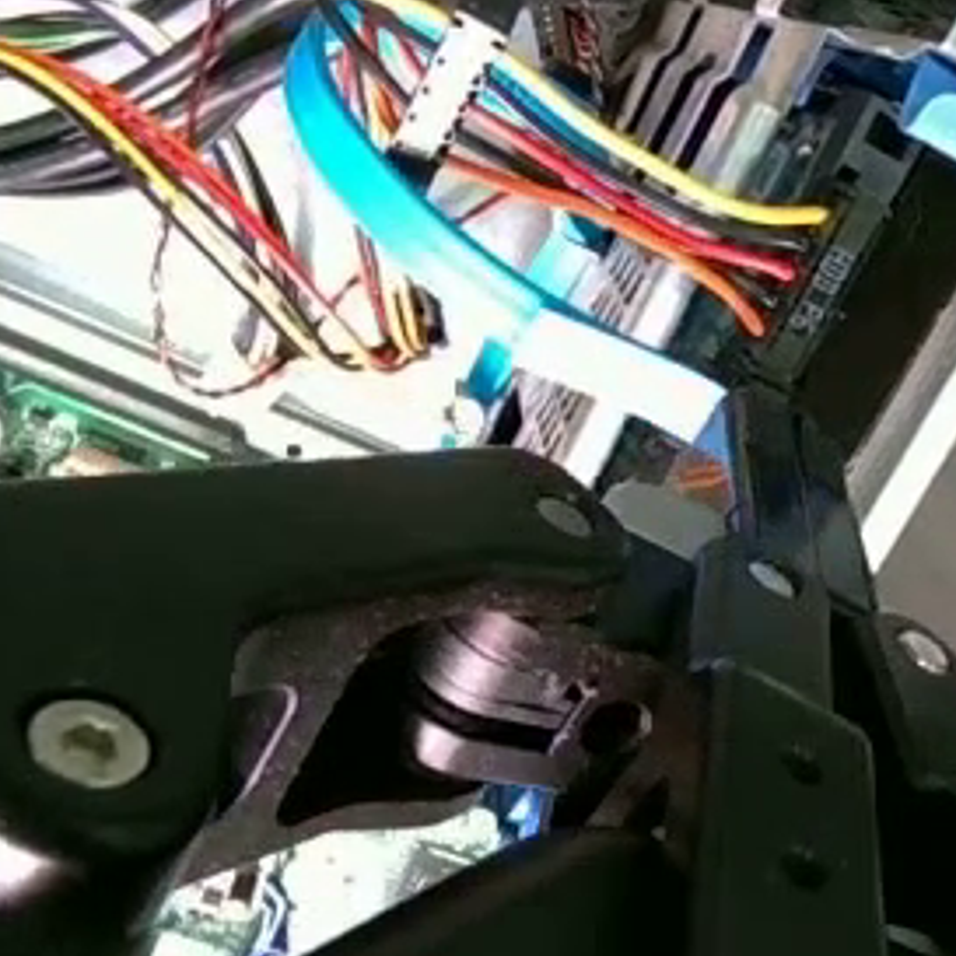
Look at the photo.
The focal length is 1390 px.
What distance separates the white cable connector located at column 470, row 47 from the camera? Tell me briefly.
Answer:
The camera is 5.6 in from the white cable connector located at column 470, row 47.
